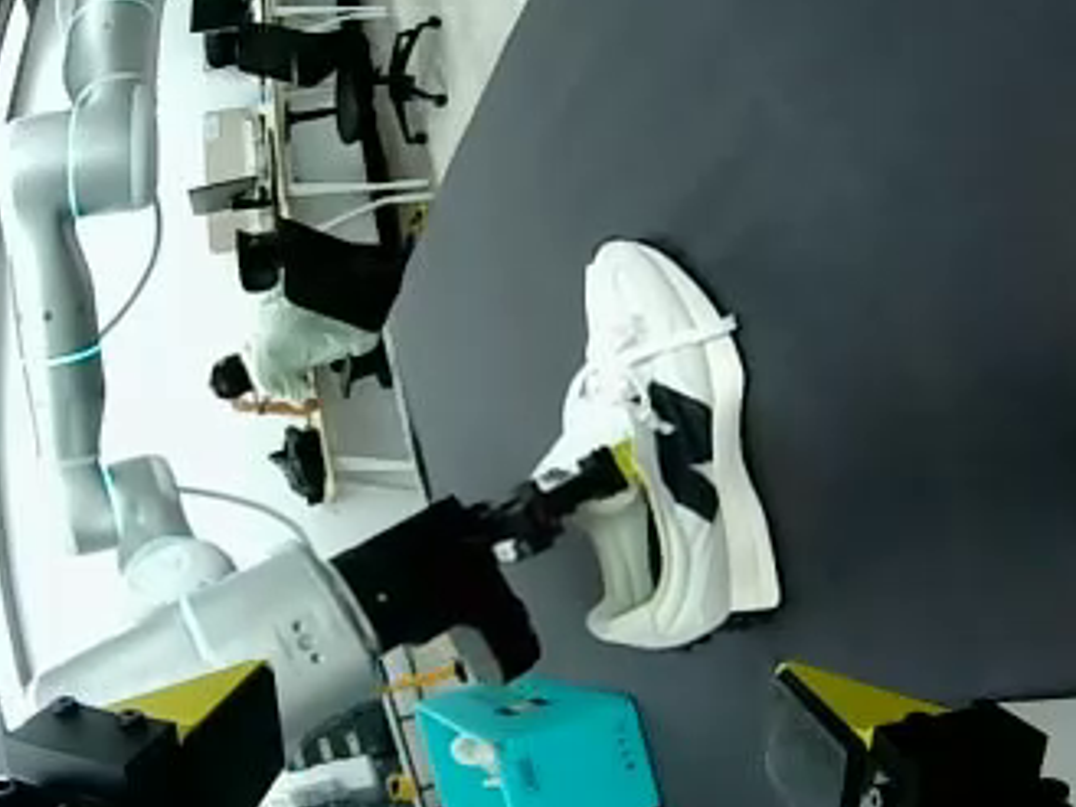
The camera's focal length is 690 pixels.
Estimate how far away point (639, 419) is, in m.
0.438
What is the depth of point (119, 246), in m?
3.356
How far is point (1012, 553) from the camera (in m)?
0.272
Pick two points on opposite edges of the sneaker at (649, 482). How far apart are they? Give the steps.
True span ≈ 28.2 cm
Edge pixels: (610, 243), (677, 646)
Span in the image = √((677 − 610)² + (646 − 243)²) = 409 px
